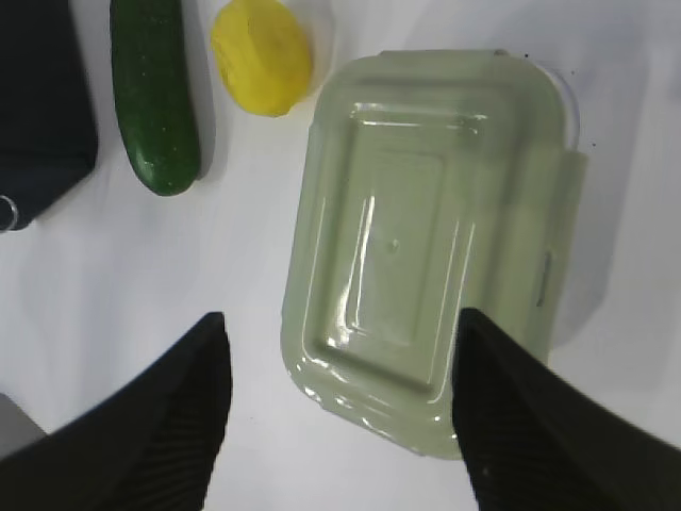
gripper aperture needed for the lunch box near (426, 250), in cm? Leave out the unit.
10.9
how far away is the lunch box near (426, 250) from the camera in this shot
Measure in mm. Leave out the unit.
192
